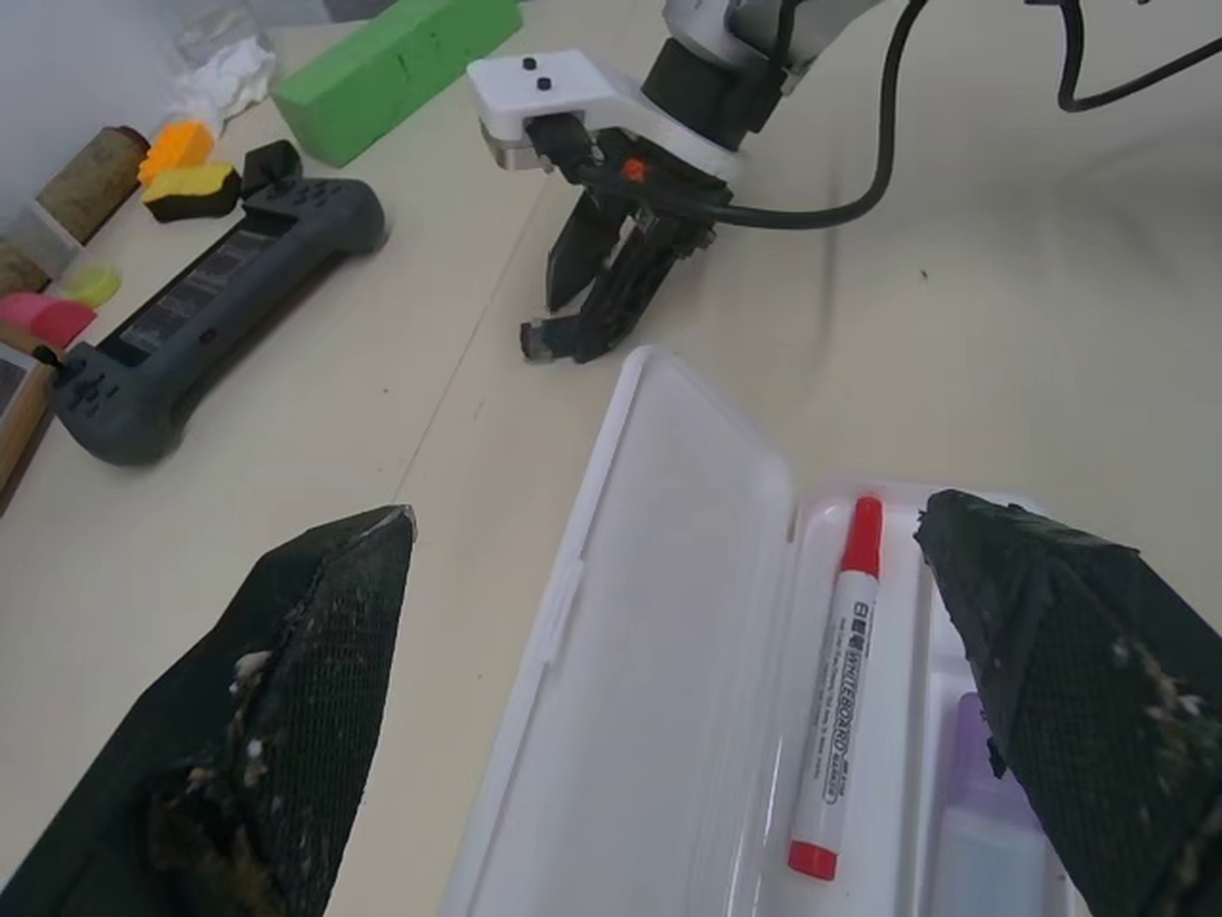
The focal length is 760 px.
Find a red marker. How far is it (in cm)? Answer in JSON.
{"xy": [850, 619], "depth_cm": 25.8}
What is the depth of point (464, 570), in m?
0.317
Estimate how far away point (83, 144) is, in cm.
59.0
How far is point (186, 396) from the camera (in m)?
0.432
